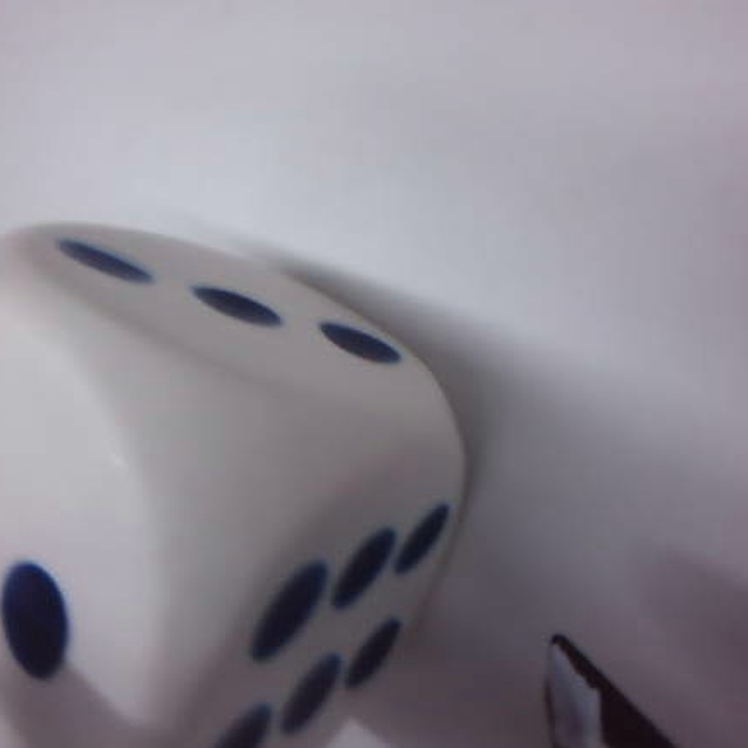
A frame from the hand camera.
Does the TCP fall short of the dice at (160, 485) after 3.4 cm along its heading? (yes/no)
No.
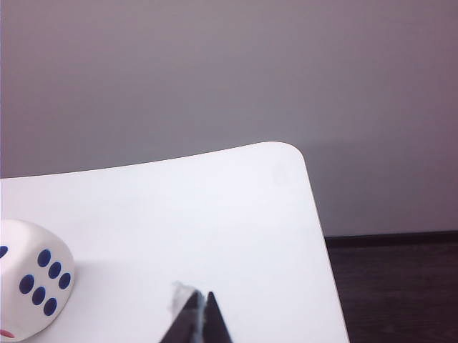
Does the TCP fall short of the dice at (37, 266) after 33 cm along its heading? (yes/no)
No.
